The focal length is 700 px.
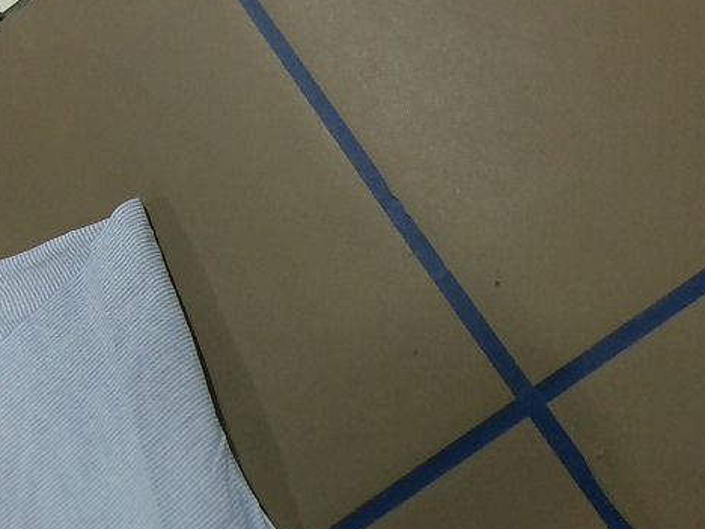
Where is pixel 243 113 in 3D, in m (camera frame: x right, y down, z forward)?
(-0.064, -0.089, 0.416)

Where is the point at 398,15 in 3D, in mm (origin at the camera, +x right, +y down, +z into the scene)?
(27, -144, 404)

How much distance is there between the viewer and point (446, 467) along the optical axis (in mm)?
337

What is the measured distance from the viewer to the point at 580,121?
1.183 feet

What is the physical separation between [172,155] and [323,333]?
14.6 cm

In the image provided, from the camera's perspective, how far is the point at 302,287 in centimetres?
37.9

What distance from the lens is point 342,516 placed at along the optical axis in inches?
13.55

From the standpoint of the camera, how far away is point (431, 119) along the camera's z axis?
383 mm

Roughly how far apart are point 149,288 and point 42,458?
0.366 feet

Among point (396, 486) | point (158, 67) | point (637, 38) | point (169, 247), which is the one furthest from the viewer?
point (158, 67)

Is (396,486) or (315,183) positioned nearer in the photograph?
(396,486)

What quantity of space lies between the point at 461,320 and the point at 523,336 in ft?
0.104

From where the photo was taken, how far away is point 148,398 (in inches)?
14.54

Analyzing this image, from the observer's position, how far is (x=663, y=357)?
32.3 centimetres

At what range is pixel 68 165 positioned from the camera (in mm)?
440

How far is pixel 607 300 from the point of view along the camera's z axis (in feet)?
1.101

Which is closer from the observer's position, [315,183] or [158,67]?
[315,183]

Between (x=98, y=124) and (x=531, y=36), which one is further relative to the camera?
(x=98, y=124)

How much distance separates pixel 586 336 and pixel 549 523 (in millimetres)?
89

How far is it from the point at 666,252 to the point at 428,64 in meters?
0.164

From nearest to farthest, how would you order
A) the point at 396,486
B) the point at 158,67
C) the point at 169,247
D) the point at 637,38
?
1. the point at 396,486
2. the point at 637,38
3. the point at 169,247
4. the point at 158,67

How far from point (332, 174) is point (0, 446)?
0.796 feet

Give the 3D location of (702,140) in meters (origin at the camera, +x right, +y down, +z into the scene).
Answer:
(0.175, -0.062, 0.342)
